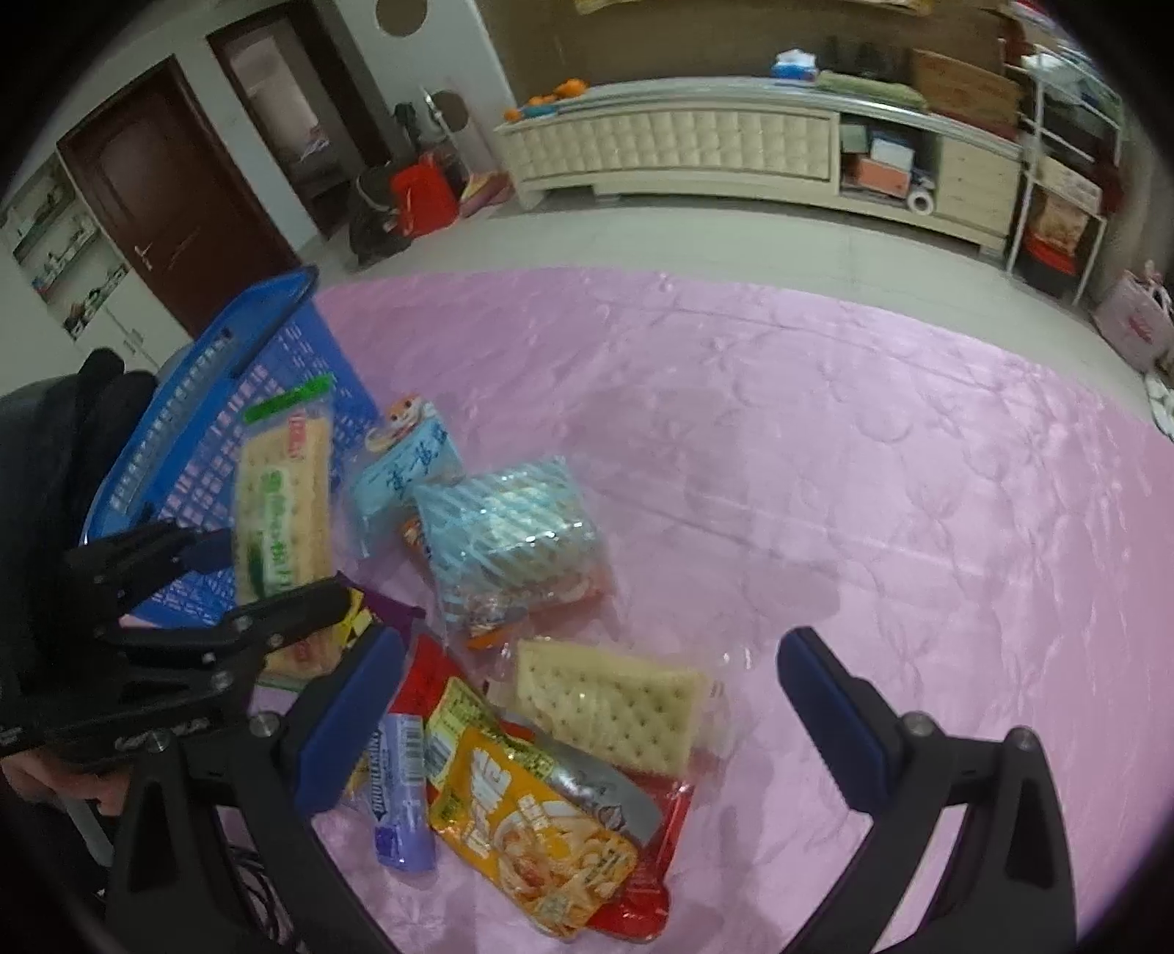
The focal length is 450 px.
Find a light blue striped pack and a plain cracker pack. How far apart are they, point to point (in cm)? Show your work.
Light blue striped pack: pixel (507, 543), depth ≈ 19.2 cm
Plain cracker pack: pixel (609, 704), depth ≈ 17.3 cm
Difference in the image plane ≈ 7.9 cm
Depth difference = 19.2 - 17.3 = 1.9 cm
Total distance = √(difference in the image plane² + depth difference²) = √(7.9² + 1.9²) = 8.1 cm
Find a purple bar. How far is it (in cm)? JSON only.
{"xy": [400, 792], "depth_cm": 16.5}
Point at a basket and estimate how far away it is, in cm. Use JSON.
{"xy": [221, 410], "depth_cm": 18.1}
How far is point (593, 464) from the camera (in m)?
0.261
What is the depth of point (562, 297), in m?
0.350
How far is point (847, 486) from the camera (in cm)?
21.3
